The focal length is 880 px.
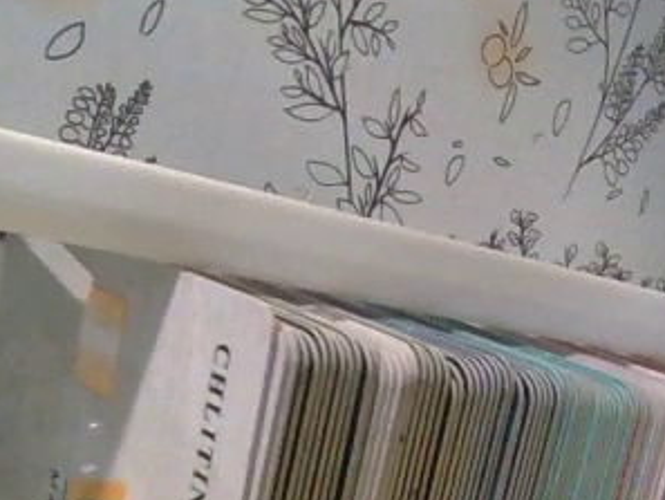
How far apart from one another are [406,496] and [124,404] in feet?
0.10

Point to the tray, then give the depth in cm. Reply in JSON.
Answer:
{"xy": [258, 205], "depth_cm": 8.4}

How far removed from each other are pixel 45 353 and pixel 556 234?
3.63 inches

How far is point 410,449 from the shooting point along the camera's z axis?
0.08 meters

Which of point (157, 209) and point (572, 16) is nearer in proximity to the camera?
point (157, 209)

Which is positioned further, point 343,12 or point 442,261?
point 343,12

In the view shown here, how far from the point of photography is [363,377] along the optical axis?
7.6 centimetres

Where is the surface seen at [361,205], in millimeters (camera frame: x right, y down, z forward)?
(4, -7, 138)

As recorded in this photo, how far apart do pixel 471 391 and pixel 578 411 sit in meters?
0.01

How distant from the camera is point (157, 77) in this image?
0.12 metres

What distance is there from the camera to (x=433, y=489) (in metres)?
0.08

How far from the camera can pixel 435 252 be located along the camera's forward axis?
94 millimetres

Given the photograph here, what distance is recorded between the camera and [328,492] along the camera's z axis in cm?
7.6

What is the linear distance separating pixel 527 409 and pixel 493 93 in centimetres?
7.3

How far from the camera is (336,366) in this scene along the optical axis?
7.4 cm

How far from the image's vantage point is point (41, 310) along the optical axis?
0.11 meters

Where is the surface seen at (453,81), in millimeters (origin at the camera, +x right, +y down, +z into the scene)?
(19, -27, 142)

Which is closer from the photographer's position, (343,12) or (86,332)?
(86,332)
